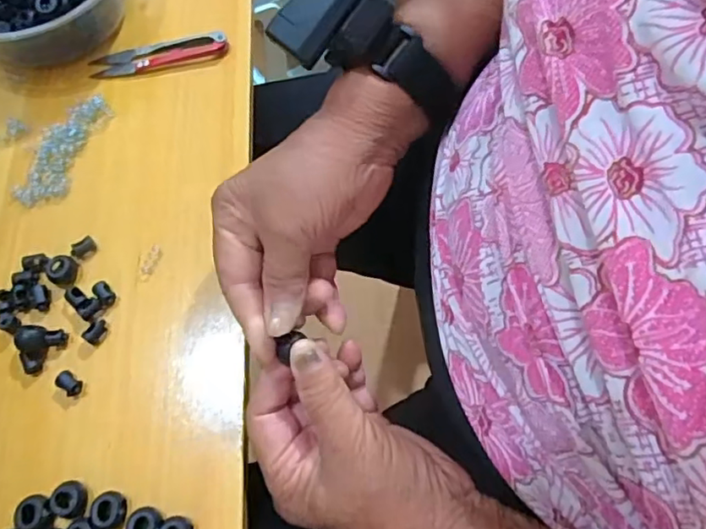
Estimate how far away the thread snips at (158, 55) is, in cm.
42.7
